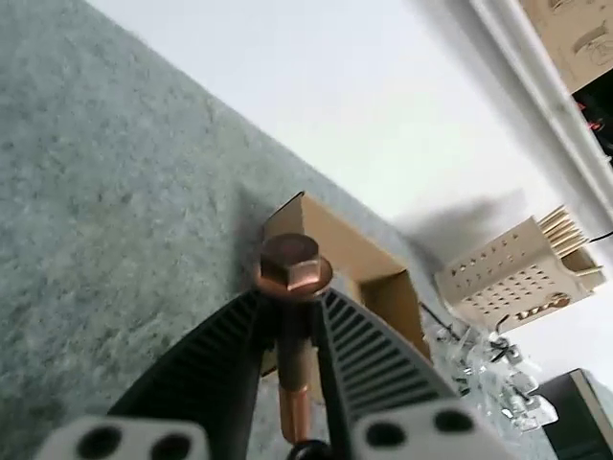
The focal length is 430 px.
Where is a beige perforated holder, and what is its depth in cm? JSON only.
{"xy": [534, 270], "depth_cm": 51.4}
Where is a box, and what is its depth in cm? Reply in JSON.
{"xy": [377, 280], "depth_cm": 43.2}
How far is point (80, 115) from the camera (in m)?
0.273
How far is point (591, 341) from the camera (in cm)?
89.6
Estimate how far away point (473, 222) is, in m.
0.611
